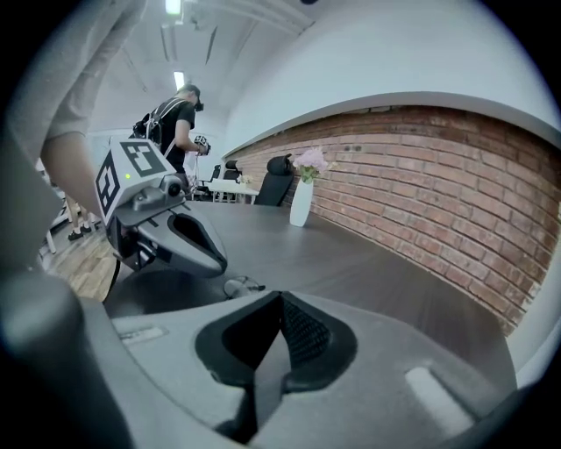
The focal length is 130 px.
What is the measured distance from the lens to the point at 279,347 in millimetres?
117

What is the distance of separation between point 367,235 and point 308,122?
99.2 cm

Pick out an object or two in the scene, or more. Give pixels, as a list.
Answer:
- glasses [235, 286]

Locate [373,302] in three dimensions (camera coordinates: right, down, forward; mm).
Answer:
(172, 147, 198)

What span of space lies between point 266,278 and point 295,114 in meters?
1.16

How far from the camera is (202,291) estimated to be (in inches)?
6.46

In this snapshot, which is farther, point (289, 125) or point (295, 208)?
point (289, 125)

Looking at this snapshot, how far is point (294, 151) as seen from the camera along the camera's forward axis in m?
1.10

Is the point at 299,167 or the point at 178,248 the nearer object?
the point at 178,248

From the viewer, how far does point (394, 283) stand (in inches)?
10.33

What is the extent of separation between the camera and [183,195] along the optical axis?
0.544 ft

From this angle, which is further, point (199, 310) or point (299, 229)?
point (299, 229)

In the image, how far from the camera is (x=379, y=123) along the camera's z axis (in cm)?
50.2

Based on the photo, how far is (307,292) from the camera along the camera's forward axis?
0.21m

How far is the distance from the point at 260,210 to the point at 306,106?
0.83 meters

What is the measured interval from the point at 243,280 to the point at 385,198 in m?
0.68

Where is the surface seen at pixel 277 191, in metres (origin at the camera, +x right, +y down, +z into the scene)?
(-0.042, -0.270, 1.045)

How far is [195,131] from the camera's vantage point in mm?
3379
